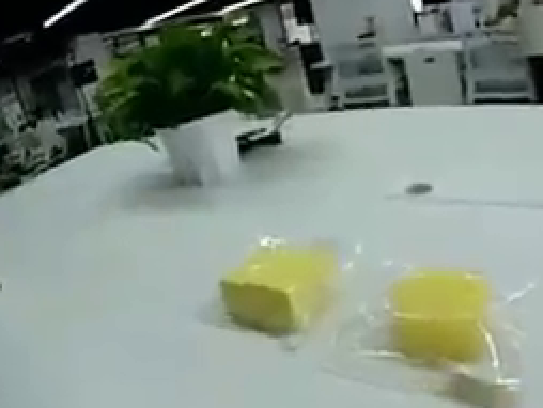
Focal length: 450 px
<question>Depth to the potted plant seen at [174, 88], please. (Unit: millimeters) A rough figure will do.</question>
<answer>741</answer>
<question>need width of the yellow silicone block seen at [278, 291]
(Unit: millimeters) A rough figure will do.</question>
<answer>101</answer>
